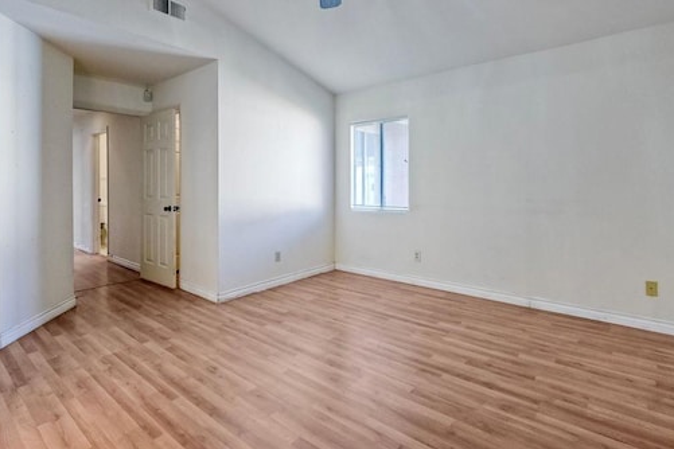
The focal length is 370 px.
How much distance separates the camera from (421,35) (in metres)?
3.30

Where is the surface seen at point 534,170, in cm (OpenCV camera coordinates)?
(182, -51, 341)

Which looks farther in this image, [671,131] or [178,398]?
[671,131]

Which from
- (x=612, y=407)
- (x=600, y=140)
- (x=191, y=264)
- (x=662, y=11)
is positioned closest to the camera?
(x=612, y=407)

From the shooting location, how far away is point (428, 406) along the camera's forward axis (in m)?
1.99

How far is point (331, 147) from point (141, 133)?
2385 millimetres

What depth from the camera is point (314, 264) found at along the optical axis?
4785 millimetres

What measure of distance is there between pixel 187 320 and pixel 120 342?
1.80 feet

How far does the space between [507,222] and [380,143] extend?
1.85 meters

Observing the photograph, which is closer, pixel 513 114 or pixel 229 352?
pixel 229 352

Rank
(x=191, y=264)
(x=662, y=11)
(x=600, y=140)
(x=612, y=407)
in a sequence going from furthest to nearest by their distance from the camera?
1. (x=191, y=264)
2. (x=600, y=140)
3. (x=662, y=11)
4. (x=612, y=407)

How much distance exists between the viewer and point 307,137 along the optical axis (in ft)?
14.9

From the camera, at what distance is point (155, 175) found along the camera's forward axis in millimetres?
4313

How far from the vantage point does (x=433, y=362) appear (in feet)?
8.12

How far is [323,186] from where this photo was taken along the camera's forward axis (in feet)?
15.9

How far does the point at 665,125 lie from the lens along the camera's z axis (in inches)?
110

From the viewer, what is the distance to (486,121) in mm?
3648

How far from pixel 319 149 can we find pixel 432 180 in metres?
1.51

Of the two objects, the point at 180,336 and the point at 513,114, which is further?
the point at 513,114

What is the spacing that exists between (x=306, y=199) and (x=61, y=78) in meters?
2.68

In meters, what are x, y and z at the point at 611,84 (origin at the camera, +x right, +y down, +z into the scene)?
(2.22, -1.15, 2.97)

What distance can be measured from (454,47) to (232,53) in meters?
2.17

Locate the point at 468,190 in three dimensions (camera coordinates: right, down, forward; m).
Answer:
(1.36, -0.36, 3.83)
